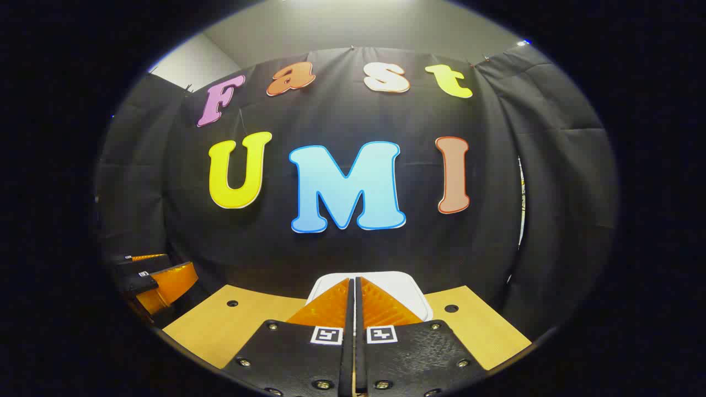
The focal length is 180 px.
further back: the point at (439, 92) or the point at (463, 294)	point at (463, 294)
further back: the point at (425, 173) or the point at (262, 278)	point at (262, 278)
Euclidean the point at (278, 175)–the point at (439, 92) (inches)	23.9
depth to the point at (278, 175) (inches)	18.3
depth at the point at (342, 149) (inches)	17.7
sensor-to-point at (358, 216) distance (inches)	18.2
